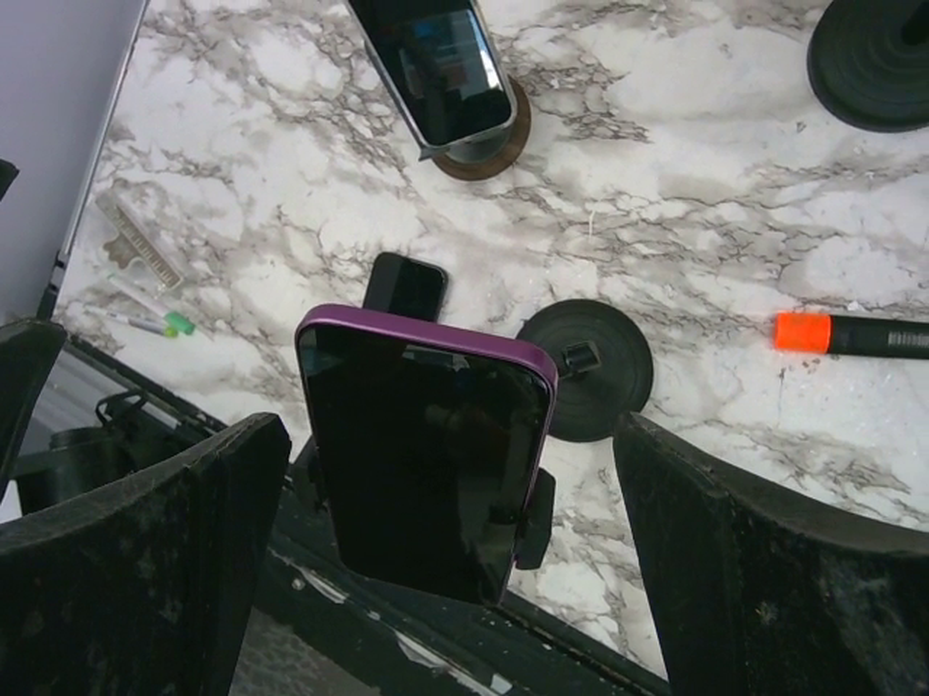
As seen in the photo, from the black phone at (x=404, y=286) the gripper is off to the right.
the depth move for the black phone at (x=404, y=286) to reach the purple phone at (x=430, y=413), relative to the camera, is closer
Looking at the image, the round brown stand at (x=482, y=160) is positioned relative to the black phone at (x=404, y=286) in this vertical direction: up.
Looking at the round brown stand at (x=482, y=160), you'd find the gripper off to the left in this shot.
